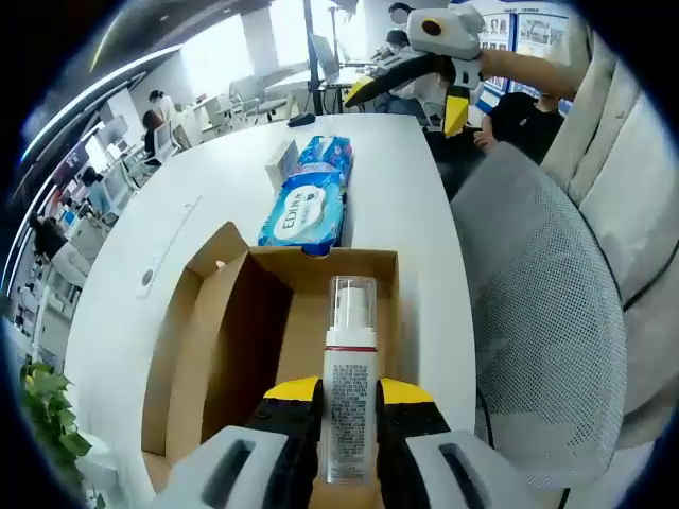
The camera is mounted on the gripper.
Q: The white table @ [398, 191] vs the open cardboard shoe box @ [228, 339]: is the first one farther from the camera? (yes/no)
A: yes
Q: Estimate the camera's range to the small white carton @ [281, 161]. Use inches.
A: About 15 inches from the camera.
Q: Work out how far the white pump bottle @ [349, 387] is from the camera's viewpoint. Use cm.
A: That's 10 centimeters.
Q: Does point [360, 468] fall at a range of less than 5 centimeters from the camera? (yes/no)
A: no
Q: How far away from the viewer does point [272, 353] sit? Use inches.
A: 10 inches, roughly.
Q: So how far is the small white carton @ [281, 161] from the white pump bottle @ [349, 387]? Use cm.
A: I get 41 centimeters.
